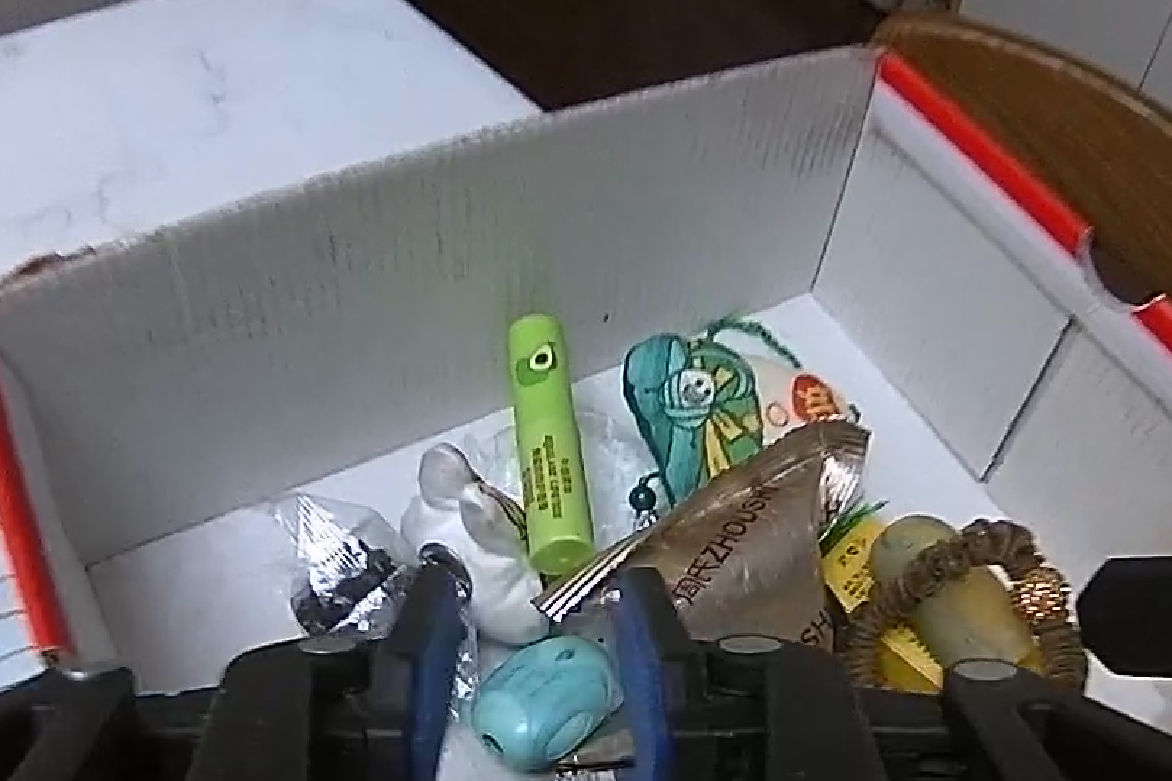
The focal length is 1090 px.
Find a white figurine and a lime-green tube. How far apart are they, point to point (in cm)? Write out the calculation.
White figurine: at (457, 516), depth ≈ 27.6 cm
Lime-green tube: at (561, 542), depth ≈ 26.4 cm
Offset in the image plane ≈ 2.7 cm
Depth offset = 27.6 - 26.4 = 1.2 cm
Total distance = sqrt(offset in the image plane^2 + depth offset^2) = sqrt(2.7^2 + 1.2^2) = 3.0 cm
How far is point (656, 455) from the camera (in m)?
0.31
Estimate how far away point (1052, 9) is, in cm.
174.5
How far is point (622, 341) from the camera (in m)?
0.36
